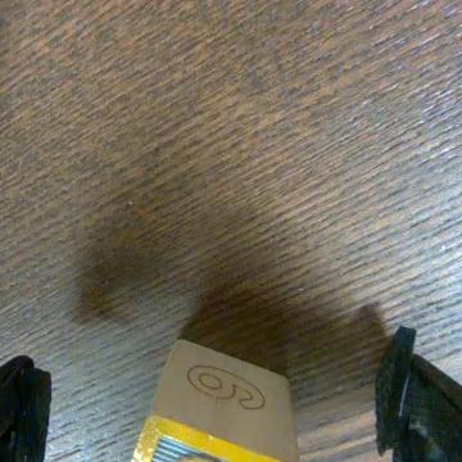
finger-to-plain wooden cube at (x=218, y=419) gap = 0.015 m
